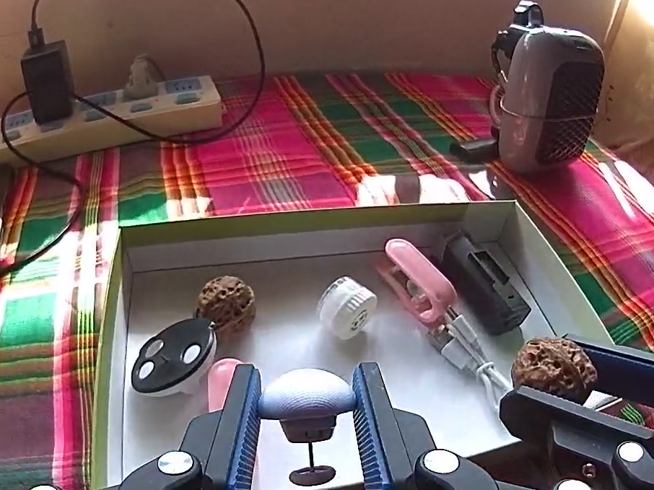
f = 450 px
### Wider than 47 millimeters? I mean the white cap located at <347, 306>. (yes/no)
no

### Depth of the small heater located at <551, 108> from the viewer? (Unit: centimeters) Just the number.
30.2

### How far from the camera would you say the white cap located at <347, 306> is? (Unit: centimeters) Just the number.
20.6

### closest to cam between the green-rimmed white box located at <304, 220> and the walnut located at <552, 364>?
walnut

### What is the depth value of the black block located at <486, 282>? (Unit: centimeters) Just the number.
22.9

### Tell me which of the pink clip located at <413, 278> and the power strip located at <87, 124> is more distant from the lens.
power strip

